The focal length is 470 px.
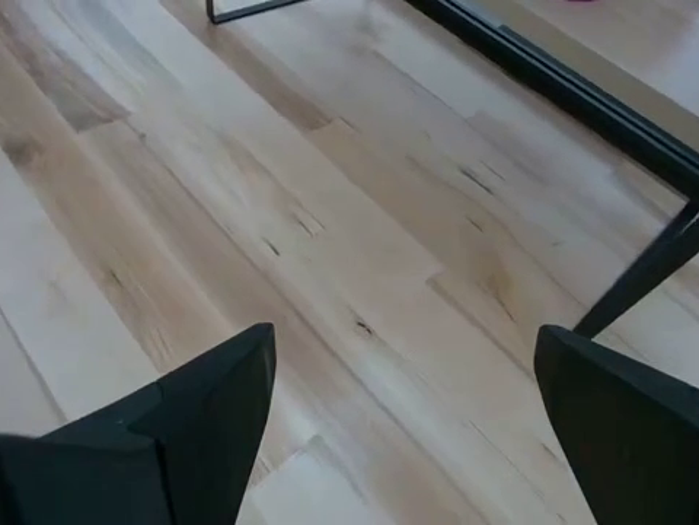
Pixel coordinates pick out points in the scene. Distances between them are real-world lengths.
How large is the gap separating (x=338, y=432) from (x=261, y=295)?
0.090m

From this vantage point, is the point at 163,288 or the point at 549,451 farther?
the point at 163,288

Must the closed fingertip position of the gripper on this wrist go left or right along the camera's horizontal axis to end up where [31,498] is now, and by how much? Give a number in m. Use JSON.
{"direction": "left", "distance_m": 0.041}

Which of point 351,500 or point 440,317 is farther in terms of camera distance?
point 440,317

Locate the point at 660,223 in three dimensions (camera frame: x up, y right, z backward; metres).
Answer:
(0.031, 0.248, -0.365)

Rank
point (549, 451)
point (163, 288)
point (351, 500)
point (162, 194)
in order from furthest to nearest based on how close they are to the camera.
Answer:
1. point (162, 194)
2. point (163, 288)
3. point (549, 451)
4. point (351, 500)

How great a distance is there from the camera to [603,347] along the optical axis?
0.296ft

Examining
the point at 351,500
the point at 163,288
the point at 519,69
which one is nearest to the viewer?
the point at 351,500

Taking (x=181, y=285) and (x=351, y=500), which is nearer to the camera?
(x=351, y=500)

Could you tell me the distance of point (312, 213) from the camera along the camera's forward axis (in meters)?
0.319

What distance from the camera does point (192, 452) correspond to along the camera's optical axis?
0.067 metres

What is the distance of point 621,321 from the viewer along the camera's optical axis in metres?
0.304

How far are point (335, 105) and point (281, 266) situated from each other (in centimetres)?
16.6

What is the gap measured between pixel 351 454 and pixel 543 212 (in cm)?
23.1

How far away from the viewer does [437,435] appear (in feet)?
0.800

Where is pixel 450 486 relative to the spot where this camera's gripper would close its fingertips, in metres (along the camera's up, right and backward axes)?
(-0.091, 0.035, -0.121)

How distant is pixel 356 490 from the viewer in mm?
223

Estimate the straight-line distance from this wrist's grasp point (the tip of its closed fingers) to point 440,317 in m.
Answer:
0.183

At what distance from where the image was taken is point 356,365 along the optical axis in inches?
10.23

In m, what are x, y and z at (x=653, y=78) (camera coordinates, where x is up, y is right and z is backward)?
(0.077, 0.127, -0.192)

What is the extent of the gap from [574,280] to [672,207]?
5.54 inches

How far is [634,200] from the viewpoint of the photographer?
0.377 m

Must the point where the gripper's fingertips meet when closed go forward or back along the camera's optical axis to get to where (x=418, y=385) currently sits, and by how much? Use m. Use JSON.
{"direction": "forward", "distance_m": 0.150}

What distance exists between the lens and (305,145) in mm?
357

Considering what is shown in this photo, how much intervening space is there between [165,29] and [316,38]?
13.2cm

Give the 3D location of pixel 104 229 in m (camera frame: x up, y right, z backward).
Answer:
(0.020, -0.147, -0.288)

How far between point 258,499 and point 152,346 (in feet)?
0.313
